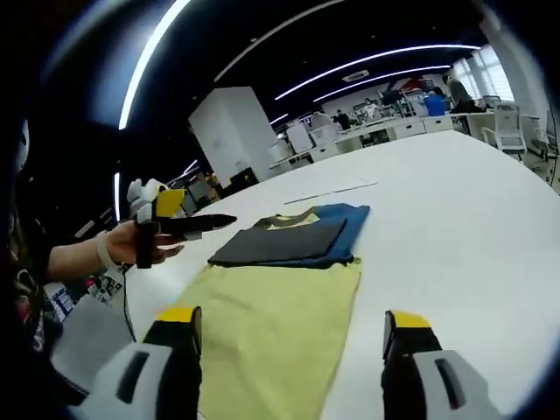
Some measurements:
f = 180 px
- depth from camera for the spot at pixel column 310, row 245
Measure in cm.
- about 28.7cm
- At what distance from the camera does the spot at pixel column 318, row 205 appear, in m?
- about 0.454m
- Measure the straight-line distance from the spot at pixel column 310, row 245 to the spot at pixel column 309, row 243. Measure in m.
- about 0.006m
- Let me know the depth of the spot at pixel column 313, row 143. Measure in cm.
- about 236.0cm
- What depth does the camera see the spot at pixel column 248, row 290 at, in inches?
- about 10.3in
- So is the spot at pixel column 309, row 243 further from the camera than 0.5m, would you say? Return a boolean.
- false
